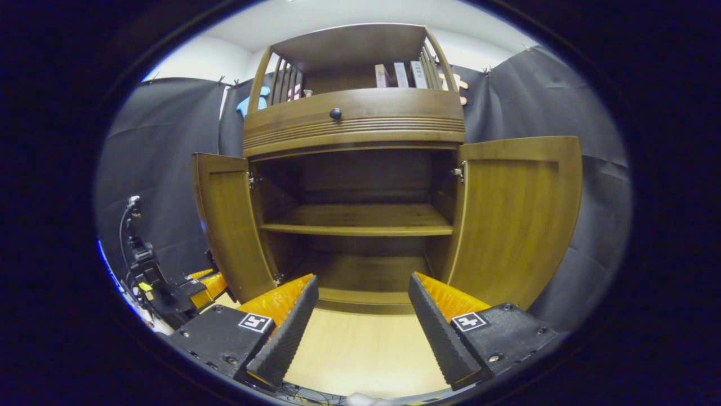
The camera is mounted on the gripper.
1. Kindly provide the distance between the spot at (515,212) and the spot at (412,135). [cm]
26.9 cm
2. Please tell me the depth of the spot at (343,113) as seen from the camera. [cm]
35.7 cm
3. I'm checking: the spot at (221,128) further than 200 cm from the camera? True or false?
False
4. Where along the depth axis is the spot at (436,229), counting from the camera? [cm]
42.1 cm
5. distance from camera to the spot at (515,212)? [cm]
18.5 cm
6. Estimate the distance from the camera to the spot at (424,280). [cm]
12.9 cm
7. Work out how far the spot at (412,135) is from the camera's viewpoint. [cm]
34.8 cm
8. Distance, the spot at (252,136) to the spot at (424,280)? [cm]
51.5 cm
